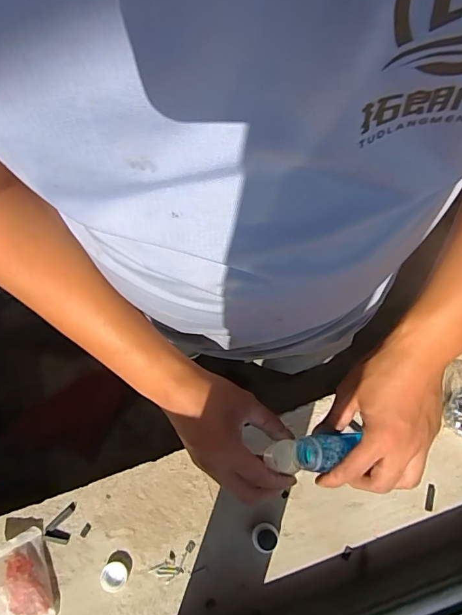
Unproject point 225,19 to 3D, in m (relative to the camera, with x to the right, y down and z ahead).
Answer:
(-0.002, -0.097, 0.151)

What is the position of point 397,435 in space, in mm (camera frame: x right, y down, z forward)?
(136, 106, 361)

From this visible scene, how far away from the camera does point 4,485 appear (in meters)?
1.130

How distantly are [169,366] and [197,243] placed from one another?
17.7 centimetres

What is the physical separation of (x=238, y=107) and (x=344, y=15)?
48mm

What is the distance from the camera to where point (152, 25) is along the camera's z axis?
15.3 centimetres

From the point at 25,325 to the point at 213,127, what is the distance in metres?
1.322

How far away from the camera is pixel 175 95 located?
0.174 m

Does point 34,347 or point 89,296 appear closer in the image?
point 89,296

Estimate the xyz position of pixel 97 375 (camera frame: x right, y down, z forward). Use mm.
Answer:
(-437, 225, 1379)

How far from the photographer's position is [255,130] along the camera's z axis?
0.604 feet

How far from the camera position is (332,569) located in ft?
1.704

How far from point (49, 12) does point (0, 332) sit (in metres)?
1.352

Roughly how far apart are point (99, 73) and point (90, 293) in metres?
0.235

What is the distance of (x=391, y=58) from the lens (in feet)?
0.509

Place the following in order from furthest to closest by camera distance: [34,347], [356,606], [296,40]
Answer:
[34,347] → [356,606] → [296,40]

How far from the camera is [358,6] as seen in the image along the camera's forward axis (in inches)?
5.55

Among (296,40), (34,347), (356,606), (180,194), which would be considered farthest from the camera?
(34,347)

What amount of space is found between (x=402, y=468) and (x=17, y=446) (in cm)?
114.3

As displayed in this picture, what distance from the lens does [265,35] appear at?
153 mm

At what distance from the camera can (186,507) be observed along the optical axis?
0.538 m

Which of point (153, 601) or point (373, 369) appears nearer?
point (373, 369)

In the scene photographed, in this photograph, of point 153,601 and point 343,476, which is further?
point 153,601
